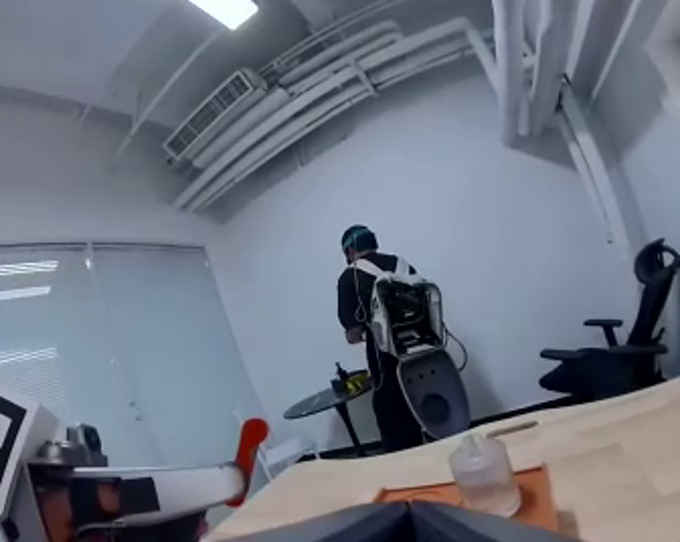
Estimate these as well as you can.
Depth estimate for the surface at (154, 255), please. [metres]
Answer:
2.52 meters.
The surface at (268, 385) — depth? [metres]
Answer:
2.70 meters or so.
By what amount is the surface at (286, 314) deeper than the surface at (527, 237)? [metres]
Answer:
That's about 0.81 meters.
